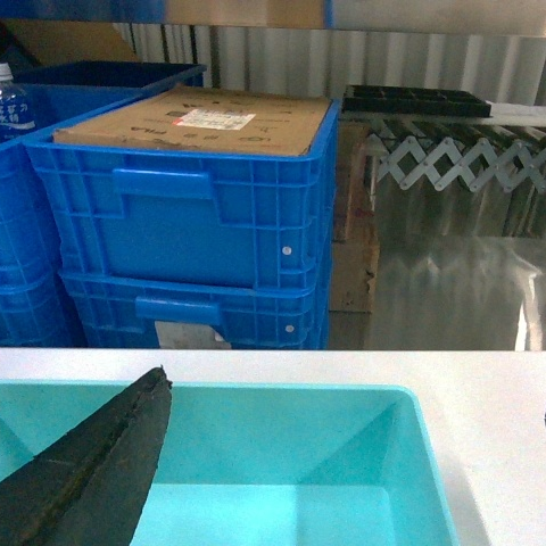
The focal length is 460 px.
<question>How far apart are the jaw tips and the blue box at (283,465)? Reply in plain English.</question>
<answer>I'd put it at 28.2 centimeters.</answer>
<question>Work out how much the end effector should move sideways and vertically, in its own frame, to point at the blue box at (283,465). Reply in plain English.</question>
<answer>Move 3.8 centimeters left and 23.0 centimeters down.</answer>
